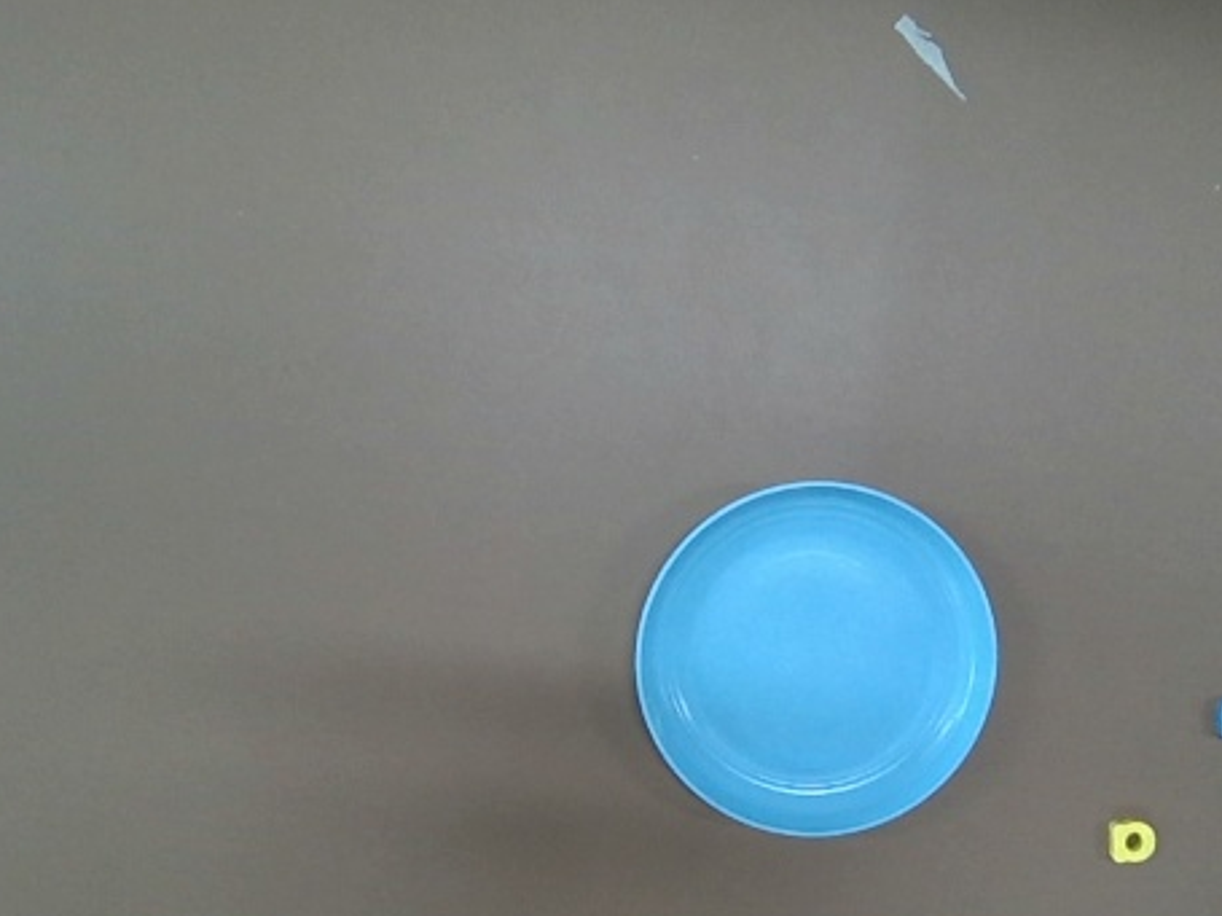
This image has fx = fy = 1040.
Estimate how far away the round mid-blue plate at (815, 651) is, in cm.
56.9
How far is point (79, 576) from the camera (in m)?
0.58
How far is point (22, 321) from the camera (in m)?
0.56
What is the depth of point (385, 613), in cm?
58.6
